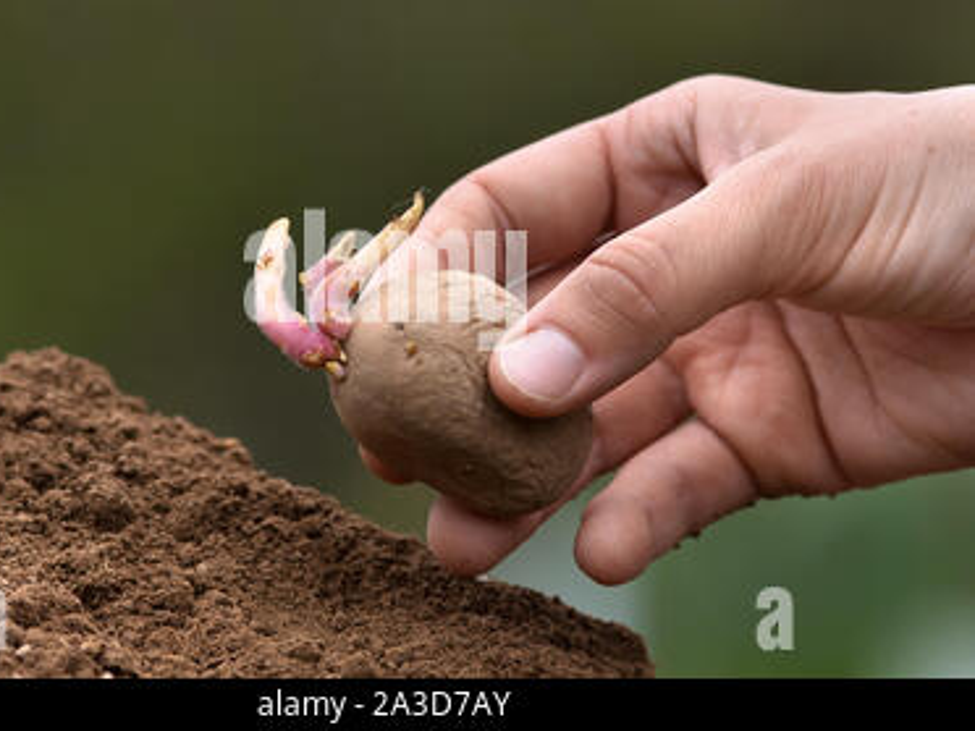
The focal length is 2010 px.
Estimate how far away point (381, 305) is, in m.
0.374
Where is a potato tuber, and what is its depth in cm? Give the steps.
Pixel: (423, 375)
Opposite edges: (268, 231), (556, 499)
Apparent size = sqrt((556 - 268)**2 + (499 - 231)**2) = 393 px
Actual size ~ 7.3 cm
Depth = focal length * actual size / apparent size = 2010 * 7.3 / 393 = 37.3 cm
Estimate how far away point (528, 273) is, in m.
0.504
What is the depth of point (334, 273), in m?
0.381
